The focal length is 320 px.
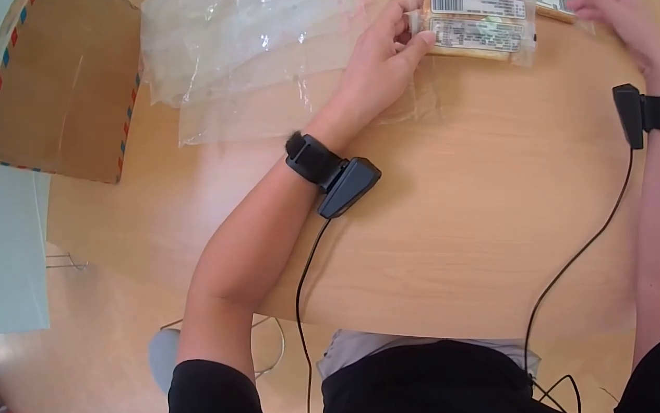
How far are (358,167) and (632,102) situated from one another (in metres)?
0.31

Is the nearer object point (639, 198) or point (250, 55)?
point (639, 198)

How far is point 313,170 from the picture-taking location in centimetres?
30.6

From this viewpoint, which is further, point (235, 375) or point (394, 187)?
point (394, 187)

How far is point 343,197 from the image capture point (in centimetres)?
32.3

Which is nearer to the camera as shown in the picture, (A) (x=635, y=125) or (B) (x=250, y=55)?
(A) (x=635, y=125)

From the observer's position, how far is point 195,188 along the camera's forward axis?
427 mm

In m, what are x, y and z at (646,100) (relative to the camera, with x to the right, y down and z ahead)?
(0.317, -0.108, 0.194)

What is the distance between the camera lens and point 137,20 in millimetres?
386

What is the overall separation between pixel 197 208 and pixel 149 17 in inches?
12.69

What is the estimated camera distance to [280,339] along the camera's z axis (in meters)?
1.18

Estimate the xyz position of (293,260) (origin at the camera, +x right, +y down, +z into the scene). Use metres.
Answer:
(-0.042, 0.060, 0.361)

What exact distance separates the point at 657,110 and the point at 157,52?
0.62m

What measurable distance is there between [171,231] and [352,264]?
28.7cm

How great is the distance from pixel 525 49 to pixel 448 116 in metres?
0.12

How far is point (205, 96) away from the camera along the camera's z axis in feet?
1.25

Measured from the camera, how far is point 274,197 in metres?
0.32

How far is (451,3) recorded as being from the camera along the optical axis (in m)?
0.26

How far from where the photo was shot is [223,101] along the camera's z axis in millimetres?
392

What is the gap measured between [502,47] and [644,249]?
0.29 meters

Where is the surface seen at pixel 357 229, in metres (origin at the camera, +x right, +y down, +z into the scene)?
(0.031, 0.025, 0.358)
